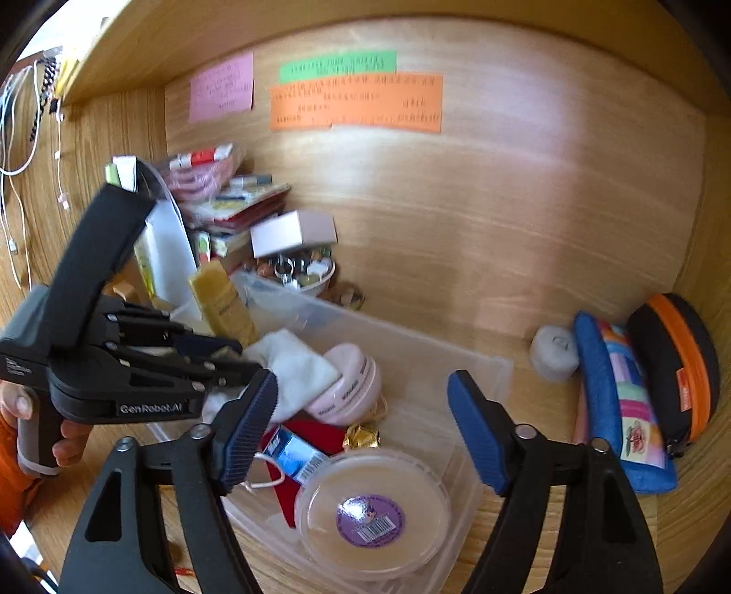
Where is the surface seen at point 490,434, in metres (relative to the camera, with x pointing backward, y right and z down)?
(-0.071, 0.038, 0.039)

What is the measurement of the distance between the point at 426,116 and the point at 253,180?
21.2 cm

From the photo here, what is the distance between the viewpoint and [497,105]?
0.637 ft

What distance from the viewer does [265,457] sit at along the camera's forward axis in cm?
16.6

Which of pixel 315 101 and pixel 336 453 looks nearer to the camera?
pixel 336 453

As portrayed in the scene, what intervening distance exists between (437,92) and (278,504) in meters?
0.371

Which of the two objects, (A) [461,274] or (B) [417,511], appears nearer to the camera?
(B) [417,511]

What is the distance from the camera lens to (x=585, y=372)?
0.199 m

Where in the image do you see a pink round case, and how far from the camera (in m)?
(351, 383), 0.177 m

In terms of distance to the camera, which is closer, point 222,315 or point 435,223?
point 222,315

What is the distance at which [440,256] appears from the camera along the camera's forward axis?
30.0 cm

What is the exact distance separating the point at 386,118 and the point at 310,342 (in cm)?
23.7

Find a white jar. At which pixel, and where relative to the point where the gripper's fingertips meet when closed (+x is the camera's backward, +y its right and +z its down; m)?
(554,351), offset (-0.117, 0.203, 0.013)

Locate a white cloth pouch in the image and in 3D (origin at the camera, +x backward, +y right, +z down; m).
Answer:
(296, 364), at (-0.181, -0.043, 0.040)

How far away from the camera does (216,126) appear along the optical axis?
318mm

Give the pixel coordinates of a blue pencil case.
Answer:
[621, 401]

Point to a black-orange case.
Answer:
[676,364]

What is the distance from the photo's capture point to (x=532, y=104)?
17.8cm

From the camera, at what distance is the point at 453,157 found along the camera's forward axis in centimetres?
24.1

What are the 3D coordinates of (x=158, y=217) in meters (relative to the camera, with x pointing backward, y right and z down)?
(-0.274, -0.253, -0.108)

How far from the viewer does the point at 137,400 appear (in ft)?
0.291

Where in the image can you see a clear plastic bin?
[485, 369]
